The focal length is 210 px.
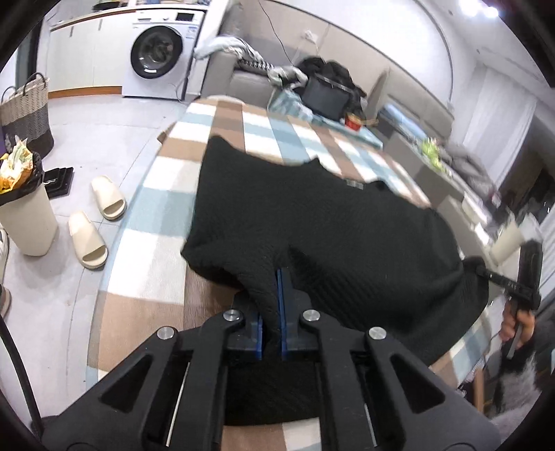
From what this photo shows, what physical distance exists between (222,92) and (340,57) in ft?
4.978

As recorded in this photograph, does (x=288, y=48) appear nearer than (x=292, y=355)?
No

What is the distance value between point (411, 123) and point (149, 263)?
114.30 inches

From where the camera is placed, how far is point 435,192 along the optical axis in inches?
32.63

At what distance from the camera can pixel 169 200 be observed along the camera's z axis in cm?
20.8

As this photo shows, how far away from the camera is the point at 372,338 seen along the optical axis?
2.44 inches

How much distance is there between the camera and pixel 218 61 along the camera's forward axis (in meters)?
1.182

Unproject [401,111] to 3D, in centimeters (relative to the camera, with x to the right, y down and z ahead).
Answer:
(174.6, -144.6, 221.4)

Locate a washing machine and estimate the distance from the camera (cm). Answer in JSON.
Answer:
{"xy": [159, 51], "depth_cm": 114.5}

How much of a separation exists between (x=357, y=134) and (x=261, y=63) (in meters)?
1.005

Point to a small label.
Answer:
(355,184)

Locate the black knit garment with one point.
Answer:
[313, 221]

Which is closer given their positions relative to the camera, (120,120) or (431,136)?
(120,120)

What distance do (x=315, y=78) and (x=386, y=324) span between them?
1.204 m

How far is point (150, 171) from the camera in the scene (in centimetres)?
22.8

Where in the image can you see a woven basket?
[26,111]

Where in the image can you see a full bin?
[25,215]

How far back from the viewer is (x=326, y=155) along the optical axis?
44.5 cm

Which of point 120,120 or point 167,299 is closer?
point 167,299

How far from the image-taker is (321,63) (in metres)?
1.675

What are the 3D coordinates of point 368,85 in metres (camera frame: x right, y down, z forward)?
(1.218, -1.658, 2.089)

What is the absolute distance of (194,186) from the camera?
0.236m
